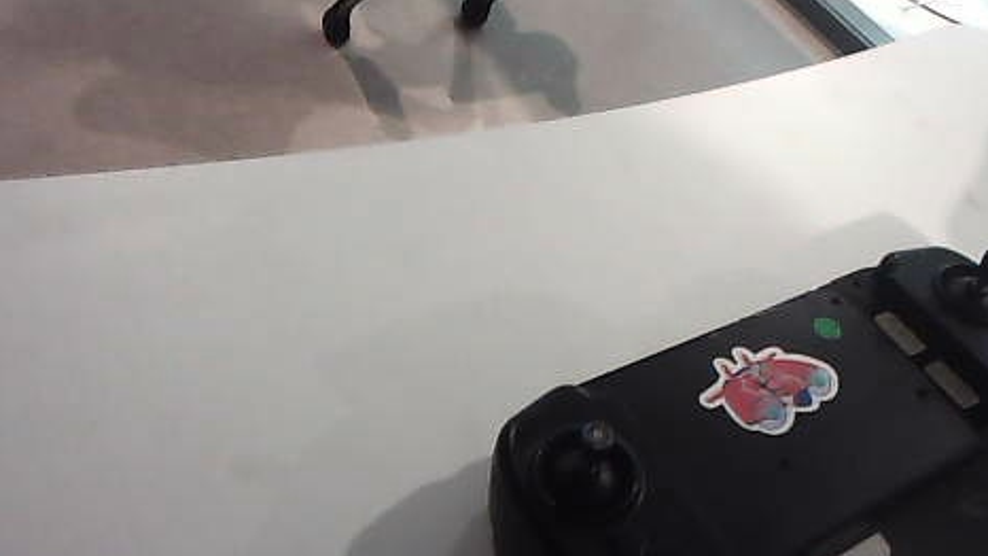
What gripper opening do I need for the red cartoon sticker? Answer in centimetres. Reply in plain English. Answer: The red cartoon sticker is roughly 3.6 cm across.
